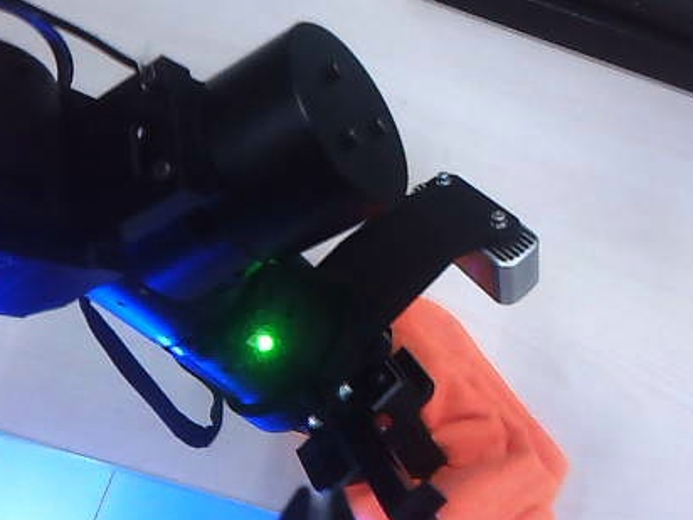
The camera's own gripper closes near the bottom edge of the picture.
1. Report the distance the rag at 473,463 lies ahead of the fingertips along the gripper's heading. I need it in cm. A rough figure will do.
Approx. 16 cm.
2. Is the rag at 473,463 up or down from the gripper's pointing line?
Move down.
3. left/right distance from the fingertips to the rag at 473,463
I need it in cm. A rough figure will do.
Close to 4 cm right.
